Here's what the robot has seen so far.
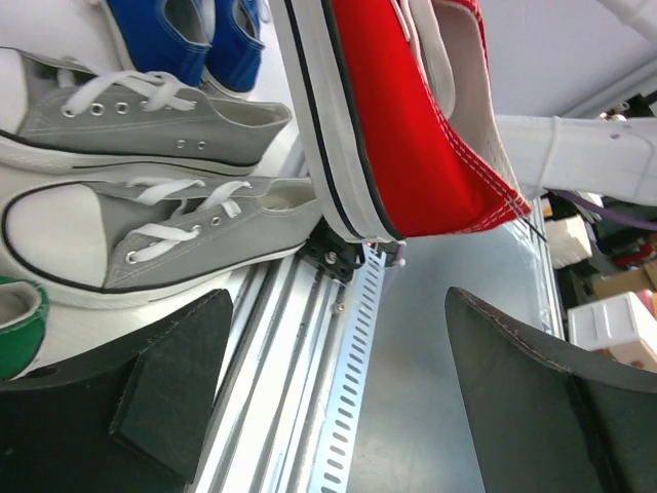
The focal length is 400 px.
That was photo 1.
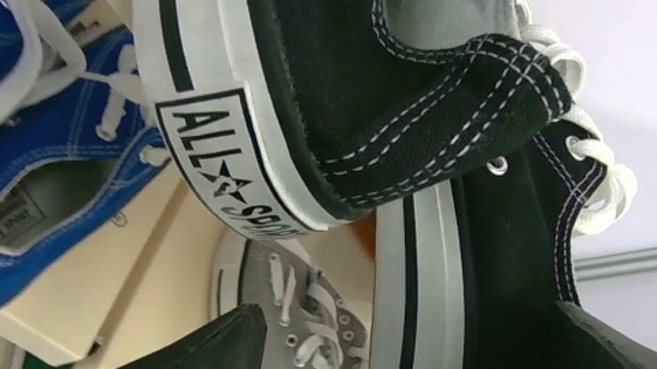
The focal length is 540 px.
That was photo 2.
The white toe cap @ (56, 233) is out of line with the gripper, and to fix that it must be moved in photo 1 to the right.
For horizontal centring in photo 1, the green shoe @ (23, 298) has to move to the right.
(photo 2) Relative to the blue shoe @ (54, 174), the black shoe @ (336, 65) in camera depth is closer.
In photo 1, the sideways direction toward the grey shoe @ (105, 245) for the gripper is left.
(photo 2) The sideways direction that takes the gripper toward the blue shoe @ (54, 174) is left.
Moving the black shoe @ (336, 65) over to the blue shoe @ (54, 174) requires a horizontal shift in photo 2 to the left.
